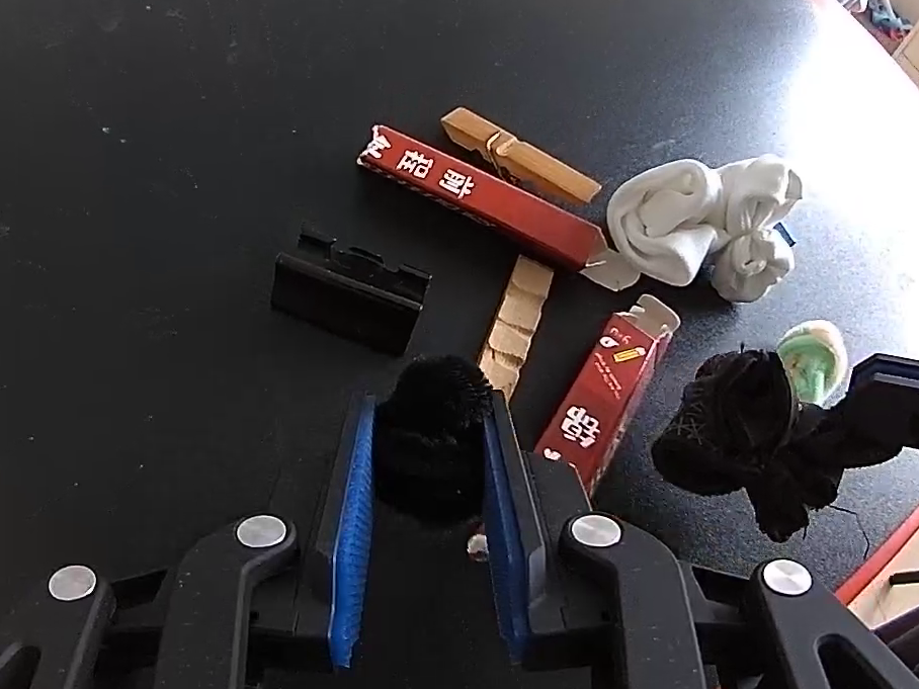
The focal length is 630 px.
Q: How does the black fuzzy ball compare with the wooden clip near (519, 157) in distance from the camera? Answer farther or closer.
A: closer
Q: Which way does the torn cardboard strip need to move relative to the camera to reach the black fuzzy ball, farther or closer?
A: closer
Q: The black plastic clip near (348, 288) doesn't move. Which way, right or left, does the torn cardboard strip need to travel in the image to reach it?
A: left
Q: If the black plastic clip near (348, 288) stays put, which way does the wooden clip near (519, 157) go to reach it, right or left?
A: left
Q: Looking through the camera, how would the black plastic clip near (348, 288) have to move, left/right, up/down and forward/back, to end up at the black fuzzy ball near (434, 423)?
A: 2.2 cm right, 2.3 cm down, 4.6 cm back
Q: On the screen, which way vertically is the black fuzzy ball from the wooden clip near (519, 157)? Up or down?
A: down
